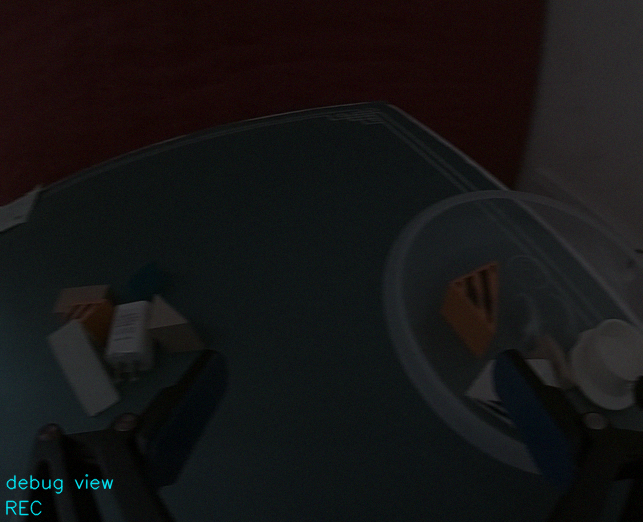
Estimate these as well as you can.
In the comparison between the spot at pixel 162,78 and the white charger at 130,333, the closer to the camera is the white charger at 130,333.
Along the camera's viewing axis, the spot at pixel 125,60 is 39.2 centimetres out.
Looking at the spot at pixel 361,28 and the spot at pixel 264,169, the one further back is the spot at pixel 361,28.
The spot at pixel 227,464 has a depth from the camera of 15.4 centimetres.
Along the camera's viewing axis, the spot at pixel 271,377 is 19.2 centimetres out.
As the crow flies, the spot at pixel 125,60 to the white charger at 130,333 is 47.2 centimetres.
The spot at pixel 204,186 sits 35.2 centimetres from the camera.
